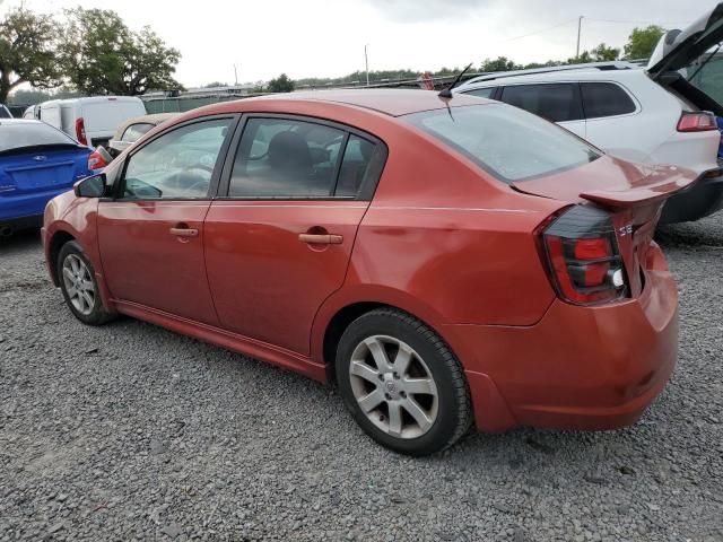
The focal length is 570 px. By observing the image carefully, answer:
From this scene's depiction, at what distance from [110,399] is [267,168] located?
1576mm

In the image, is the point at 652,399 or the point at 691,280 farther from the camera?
the point at 691,280

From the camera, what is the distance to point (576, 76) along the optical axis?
5652mm

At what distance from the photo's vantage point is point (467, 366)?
87.9 inches

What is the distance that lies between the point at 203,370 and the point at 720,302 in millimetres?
3586

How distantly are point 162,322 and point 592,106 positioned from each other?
174 inches

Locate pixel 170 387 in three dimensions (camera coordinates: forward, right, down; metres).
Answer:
(3.32, -1.11, 0.68)

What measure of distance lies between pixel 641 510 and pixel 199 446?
1920 mm

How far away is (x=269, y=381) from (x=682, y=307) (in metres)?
2.88

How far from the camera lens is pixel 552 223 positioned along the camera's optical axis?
2.02 m

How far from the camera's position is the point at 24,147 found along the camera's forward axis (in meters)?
6.57

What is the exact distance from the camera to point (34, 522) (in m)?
2.28

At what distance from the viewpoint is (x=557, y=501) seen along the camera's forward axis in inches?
89.0

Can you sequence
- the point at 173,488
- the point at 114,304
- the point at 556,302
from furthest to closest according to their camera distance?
the point at 114,304, the point at 173,488, the point at 556,302

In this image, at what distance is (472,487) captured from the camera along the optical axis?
237 cm

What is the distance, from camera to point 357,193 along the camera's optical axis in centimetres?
253

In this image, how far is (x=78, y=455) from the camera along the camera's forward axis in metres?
2.69

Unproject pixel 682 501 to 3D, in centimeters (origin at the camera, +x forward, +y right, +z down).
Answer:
(221, 124, 89)

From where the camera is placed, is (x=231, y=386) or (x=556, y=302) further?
(x=231, y=386)

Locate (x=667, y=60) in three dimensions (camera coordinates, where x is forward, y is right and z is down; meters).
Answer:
(5.12, 2.73, -1.88)

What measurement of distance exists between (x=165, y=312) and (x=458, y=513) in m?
2.17

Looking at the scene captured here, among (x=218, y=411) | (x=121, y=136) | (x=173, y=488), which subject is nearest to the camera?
(x=173, y=488)

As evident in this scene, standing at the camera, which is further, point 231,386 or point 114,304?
point 114,304
